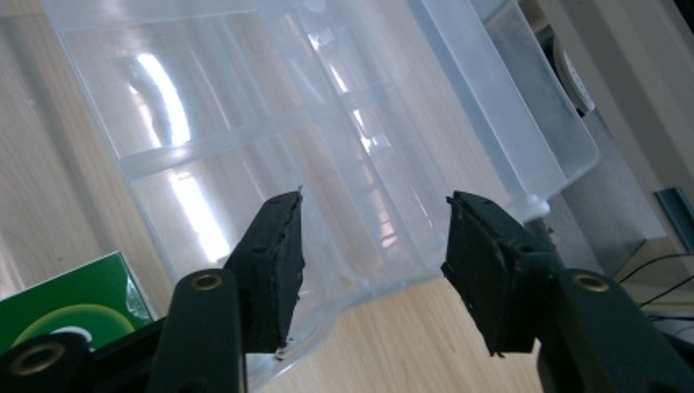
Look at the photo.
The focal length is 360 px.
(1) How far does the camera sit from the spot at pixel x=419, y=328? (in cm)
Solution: approx. 34.6 centimeters
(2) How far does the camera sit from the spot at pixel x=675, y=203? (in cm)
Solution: approx. 107.6 centimeters
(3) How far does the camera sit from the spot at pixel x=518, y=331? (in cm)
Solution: approx. 7.4 centimeters
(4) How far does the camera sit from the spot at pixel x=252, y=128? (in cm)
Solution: approx. 33.1 centimeters
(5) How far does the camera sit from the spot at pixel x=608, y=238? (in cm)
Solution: approx. 145.1 centimeters
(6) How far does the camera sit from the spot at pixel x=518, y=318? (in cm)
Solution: approx. 7.3 centimeters
